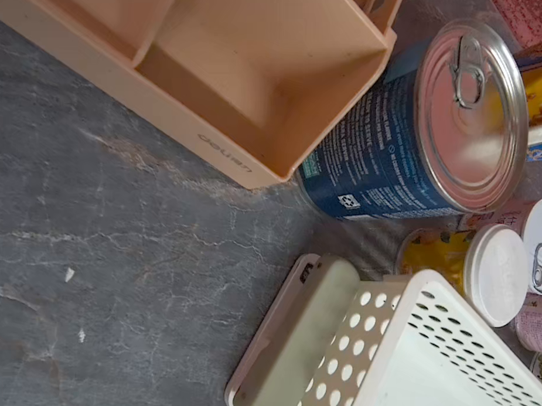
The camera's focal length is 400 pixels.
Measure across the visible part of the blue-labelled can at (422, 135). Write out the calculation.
Real size ≈ 8.3 cm
Edges: (375, 85), (491, 210)
Size in the image = √((491 - 375)² + (210 - 85)²) = 171 px
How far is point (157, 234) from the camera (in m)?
0.216
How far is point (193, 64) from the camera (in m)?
0.216
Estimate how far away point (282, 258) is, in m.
0.259
